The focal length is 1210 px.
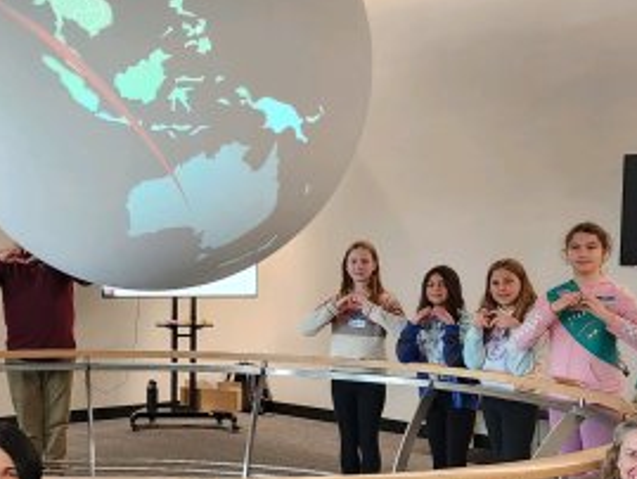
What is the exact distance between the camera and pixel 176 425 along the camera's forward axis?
1081 centimetres

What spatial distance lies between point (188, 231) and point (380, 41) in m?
8.21

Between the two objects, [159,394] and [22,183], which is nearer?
[22,183]

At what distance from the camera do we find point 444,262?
35.4 ft

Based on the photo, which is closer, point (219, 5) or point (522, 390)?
point (219, 5)

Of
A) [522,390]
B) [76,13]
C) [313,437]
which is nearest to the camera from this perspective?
[76,13]

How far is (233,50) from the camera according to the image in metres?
3.07

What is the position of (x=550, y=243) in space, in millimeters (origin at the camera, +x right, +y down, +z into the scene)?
(1803, 46, 10006)

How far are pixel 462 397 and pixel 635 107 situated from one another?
3378 mm

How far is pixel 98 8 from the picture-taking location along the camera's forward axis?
9.97 feet

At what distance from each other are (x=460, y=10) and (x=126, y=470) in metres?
4.92

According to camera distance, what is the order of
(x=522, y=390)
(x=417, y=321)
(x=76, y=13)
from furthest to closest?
(x=417, y=321)
(x=522, y=390)
(x=76, y=13)

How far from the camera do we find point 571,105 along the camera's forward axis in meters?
9.91

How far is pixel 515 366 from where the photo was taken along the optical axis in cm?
639

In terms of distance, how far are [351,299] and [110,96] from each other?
3989 millimetres

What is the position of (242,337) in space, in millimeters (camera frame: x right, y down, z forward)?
(-771, 991, 12226)

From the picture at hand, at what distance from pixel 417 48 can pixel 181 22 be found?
318 inches

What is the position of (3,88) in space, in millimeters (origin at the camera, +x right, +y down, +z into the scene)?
(-811, -389, 3090)

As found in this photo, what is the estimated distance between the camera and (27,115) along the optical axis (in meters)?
3.06

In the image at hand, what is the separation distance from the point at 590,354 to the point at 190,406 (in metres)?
5.72

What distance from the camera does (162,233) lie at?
3174 millimetres

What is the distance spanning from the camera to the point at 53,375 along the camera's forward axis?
6.23 metres
